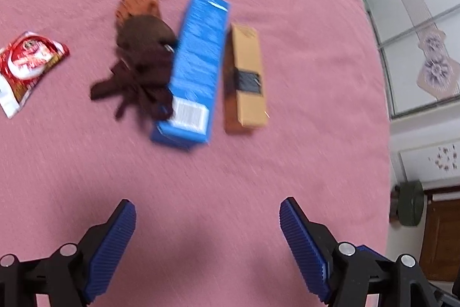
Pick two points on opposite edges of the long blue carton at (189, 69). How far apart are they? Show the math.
Actual size ≈ 4.4 cm
Edge pixels: (172, 65), (219, 77)
Apparent size = √((219 − 172)² + (77 − 65)²) = 49 px
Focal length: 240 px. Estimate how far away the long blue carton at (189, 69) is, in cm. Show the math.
Distance from the camera = focal length × actual size / apparent size = 240 × 4.4 / 49 = 21.6 cm
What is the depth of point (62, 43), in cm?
19.9
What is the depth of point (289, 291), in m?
0.249
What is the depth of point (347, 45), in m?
0.399
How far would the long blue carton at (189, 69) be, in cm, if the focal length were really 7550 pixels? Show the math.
Distance from the camera = focal length × actual size / apparent size = 7550 × 4.4 / 49 = 678.0 cm
